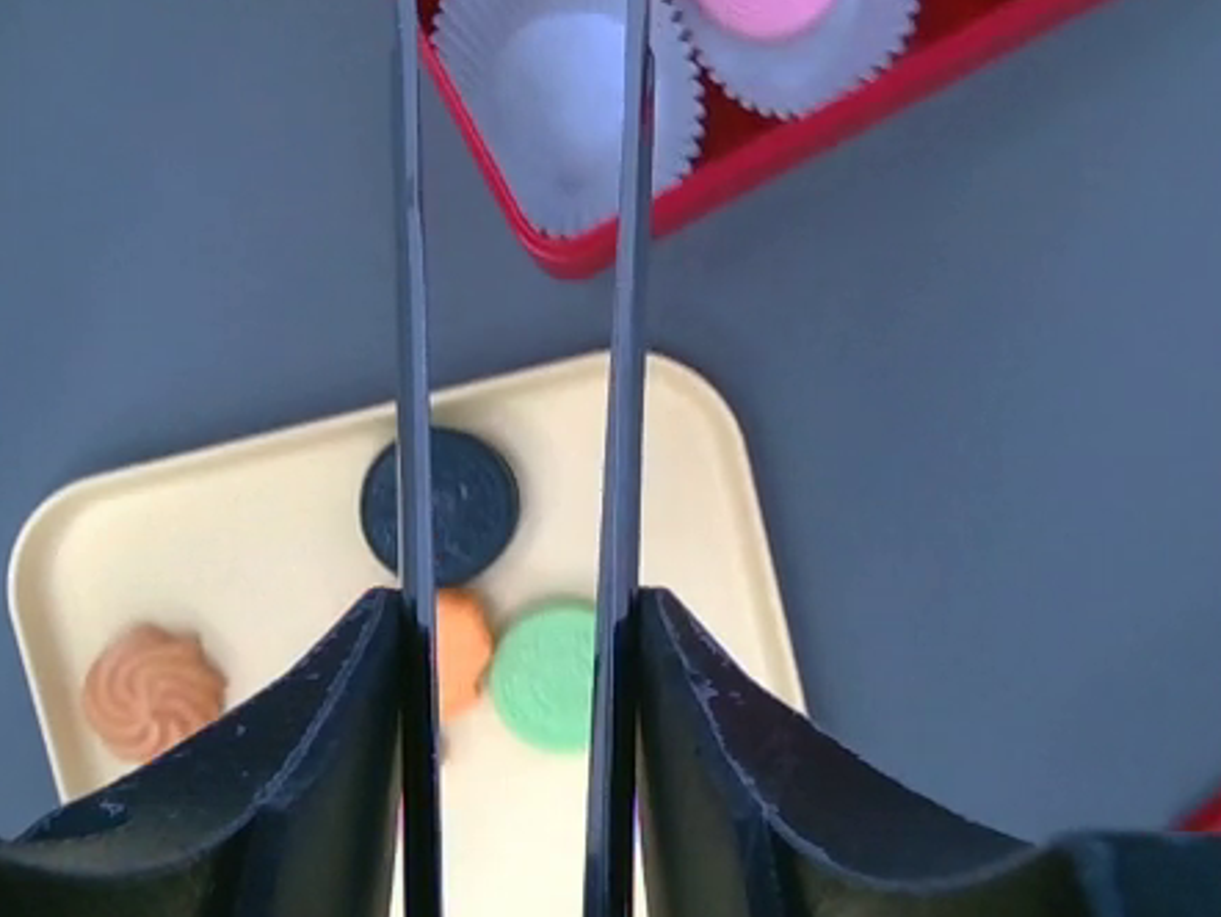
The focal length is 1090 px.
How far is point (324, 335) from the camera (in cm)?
32.0
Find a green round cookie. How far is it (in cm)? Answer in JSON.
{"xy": [540, 675], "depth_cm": 31.6}
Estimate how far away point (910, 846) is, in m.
0.067
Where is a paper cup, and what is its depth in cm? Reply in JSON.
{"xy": [791, 75], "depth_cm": 28.8}
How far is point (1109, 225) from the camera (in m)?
0.305
